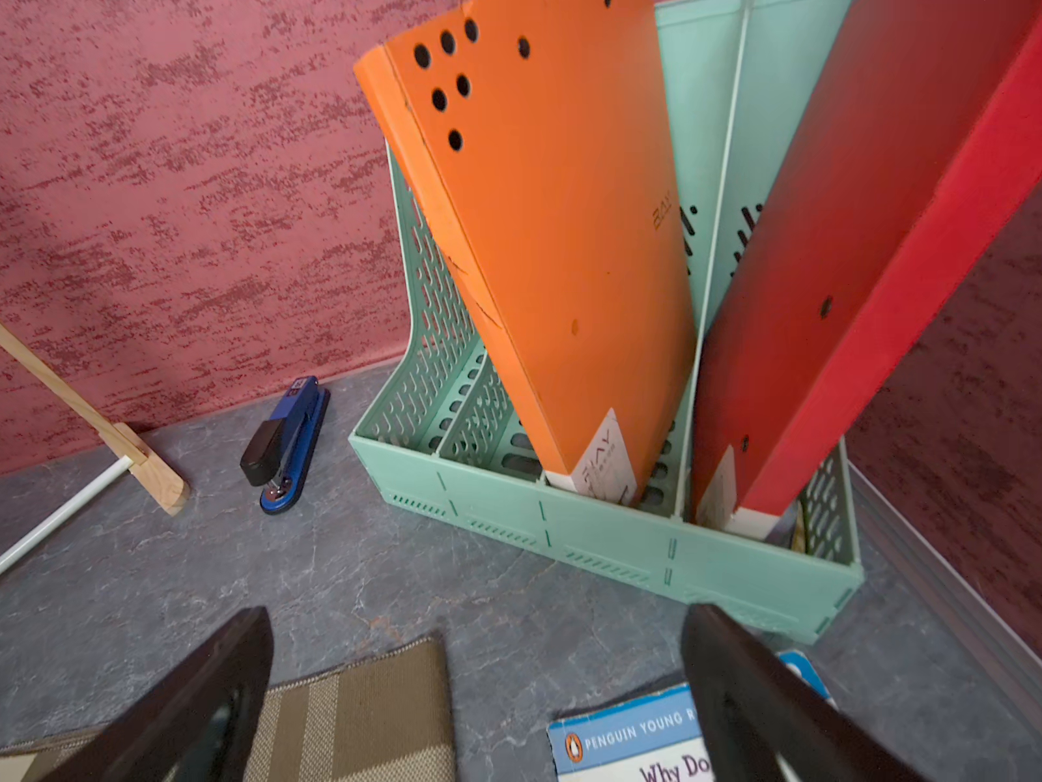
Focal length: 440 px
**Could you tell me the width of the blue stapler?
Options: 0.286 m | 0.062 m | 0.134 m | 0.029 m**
0.062 m

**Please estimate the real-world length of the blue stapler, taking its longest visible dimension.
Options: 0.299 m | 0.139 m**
0.139 m

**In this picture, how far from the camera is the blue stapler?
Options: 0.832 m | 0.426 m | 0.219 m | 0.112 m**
0.426 m

